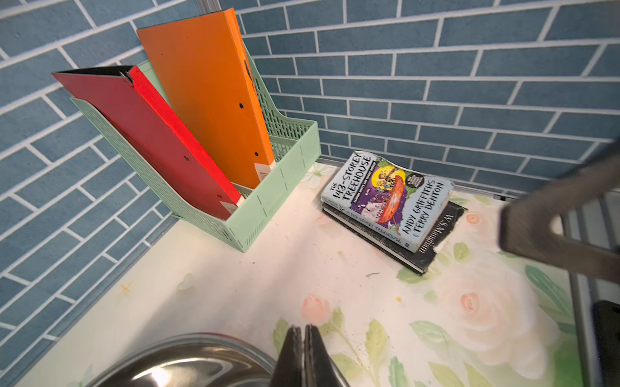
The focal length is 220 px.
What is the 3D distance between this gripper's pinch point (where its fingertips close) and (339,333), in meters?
0.260

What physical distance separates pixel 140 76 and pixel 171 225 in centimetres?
40.2

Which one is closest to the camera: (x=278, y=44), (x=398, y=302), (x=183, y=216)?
(x=398, y=302)

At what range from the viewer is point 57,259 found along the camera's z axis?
0.391m

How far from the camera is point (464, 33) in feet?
1.060

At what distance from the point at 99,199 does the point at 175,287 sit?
0.215 m

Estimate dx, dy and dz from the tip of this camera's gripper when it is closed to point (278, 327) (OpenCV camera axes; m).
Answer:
(-0.039, 0.125, 0.243)

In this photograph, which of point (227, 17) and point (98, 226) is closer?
point (227, 17)

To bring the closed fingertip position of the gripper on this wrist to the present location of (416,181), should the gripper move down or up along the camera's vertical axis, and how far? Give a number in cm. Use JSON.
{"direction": "up", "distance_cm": 9.3}

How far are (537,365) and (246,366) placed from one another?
34.6 centimetres

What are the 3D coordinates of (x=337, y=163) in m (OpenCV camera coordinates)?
(0.093, -0.108, 0.579)

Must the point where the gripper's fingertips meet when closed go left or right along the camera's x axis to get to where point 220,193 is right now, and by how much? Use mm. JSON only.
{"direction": "left", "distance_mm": 139}

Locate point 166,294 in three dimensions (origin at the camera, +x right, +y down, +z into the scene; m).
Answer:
(-0.260, 0.155, 0.414)

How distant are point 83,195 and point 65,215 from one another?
41mm

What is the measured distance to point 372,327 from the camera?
1.035 ft

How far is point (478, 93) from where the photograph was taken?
1.193 feet

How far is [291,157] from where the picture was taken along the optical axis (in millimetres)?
478

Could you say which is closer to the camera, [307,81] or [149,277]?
[149,277]

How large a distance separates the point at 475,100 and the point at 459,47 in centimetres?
8.7

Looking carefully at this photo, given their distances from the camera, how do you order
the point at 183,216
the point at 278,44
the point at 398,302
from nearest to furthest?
the point at 398,302, the point at 278,44, the point at 183,216

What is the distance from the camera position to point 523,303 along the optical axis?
0.988 feet

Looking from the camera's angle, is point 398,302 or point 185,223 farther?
point 185,223

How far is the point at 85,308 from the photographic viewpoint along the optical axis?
1.467ft

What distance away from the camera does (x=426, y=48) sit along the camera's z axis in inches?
14.00

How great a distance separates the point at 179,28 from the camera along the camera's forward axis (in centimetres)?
33.0

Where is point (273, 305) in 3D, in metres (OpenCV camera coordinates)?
(-0.049, 0.153, 0.361)

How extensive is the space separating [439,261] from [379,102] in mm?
309
